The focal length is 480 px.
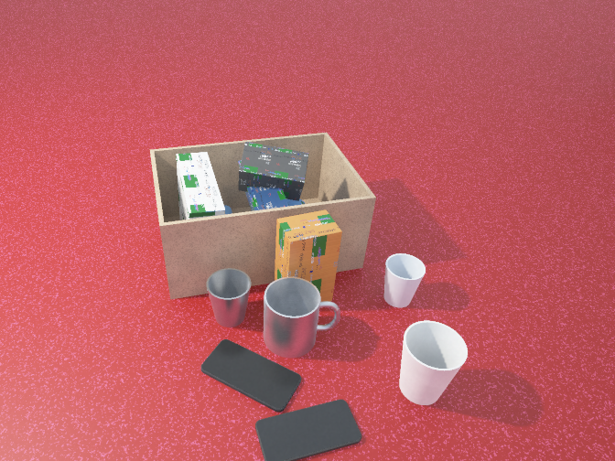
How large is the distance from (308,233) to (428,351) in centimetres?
26.1

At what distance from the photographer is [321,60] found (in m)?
1.94

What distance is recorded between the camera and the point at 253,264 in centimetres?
87.7

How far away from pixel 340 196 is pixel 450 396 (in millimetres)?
441

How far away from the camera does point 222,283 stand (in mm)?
833

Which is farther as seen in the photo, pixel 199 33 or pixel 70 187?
pixel 199 33

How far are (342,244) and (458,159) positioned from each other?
603 millimetres

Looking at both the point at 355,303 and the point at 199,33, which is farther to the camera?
the point at 199,33

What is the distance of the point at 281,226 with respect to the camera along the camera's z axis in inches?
31.27

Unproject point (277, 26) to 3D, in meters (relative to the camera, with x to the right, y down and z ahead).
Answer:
(-0.143, -0.968, 2.285)

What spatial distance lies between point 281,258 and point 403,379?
0.27m

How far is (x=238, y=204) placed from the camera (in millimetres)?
1094

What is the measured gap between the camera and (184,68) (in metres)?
1.79

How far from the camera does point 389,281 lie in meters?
0.86

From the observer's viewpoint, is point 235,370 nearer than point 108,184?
Yes

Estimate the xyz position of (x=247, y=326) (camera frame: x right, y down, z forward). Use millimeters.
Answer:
(-105, 167, 832)

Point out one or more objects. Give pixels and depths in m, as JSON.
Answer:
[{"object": "cup", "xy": [434, 353], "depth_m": 0.758}, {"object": "mug", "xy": [294, 329], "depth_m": 0.744}, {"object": "box", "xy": [273, 169], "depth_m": 0.880}]

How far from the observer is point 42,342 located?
768 millimetres
